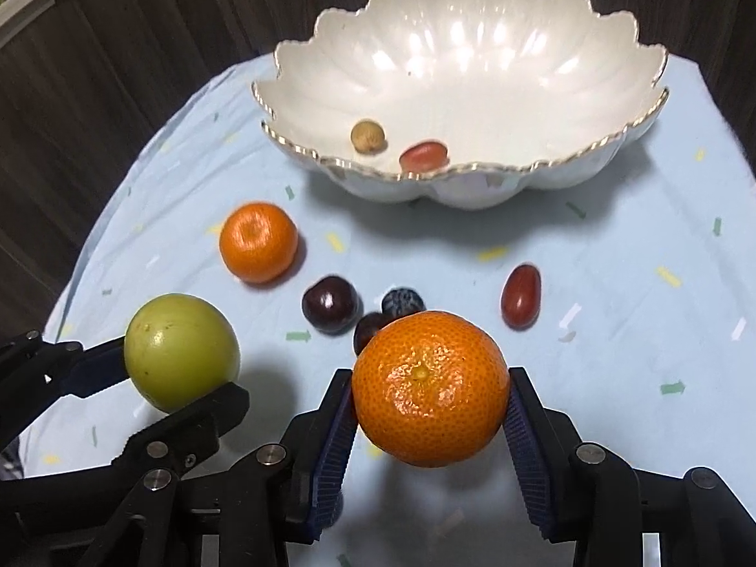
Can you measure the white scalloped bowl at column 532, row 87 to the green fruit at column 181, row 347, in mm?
301 mm
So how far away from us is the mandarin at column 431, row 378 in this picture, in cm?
9.7 cm
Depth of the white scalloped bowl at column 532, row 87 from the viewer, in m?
0.291 m
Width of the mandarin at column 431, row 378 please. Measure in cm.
4.2 cm
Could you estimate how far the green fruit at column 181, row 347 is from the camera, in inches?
4.6 in
